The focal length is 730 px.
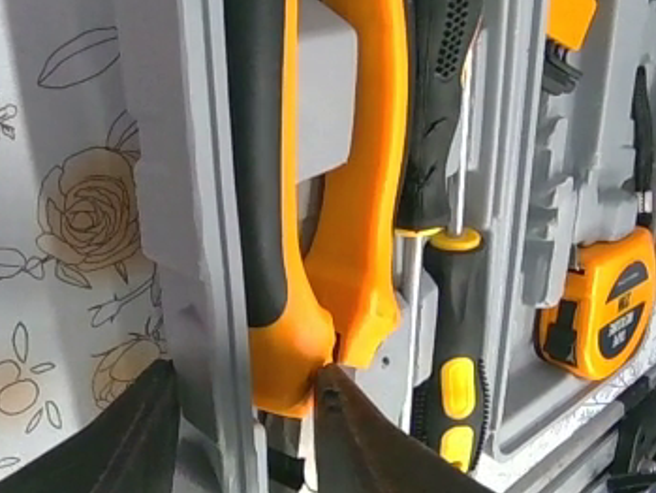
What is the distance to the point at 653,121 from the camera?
29.7cm

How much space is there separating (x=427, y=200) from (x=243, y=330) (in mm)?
62

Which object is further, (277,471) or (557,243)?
(557,243)

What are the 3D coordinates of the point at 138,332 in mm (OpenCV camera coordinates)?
(-43, 19, 162)

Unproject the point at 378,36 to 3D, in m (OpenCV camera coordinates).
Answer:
(0.009, -0.040, 0.144)

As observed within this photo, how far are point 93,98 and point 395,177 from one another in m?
0.063

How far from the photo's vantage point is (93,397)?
0.158m

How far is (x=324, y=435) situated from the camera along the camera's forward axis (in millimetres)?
115

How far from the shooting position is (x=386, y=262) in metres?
0.159

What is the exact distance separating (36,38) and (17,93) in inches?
0.41

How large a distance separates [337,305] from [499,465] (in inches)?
7.60

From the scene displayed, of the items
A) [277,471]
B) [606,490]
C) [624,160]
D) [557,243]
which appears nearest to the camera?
[277,471]

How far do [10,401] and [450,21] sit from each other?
12.2cm

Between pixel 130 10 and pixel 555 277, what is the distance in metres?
0.184

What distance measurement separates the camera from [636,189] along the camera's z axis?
295 mm

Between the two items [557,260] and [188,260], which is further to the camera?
[557,260]

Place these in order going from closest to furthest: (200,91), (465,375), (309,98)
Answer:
1. (200,91)
2. (309,98)
3. (465,375)

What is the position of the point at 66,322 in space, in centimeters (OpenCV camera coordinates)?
(-5.5, 1.6, 14.8)

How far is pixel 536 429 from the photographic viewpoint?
0.296m

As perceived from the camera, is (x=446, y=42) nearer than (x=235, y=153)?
No

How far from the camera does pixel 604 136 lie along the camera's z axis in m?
0.260

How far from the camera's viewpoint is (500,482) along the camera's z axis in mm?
325

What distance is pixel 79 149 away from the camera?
0.461 ft
